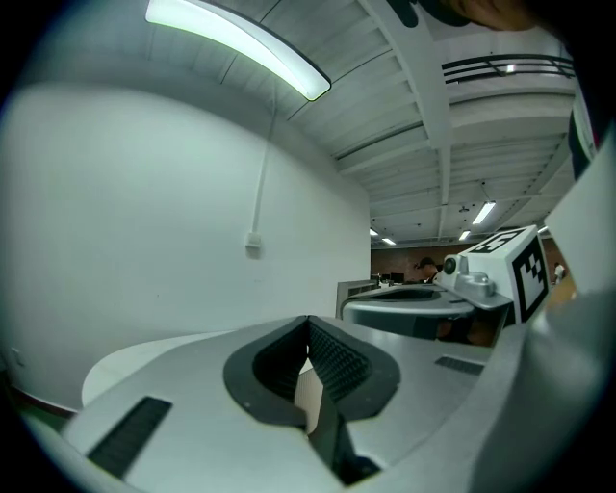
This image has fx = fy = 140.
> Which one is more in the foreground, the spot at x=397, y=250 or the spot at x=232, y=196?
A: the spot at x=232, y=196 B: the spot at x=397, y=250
A
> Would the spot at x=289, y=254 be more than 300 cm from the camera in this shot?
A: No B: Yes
A
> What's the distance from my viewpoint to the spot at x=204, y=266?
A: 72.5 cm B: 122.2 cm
A
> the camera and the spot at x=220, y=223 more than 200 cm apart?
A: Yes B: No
B
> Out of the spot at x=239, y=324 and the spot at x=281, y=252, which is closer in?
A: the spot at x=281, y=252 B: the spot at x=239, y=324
B
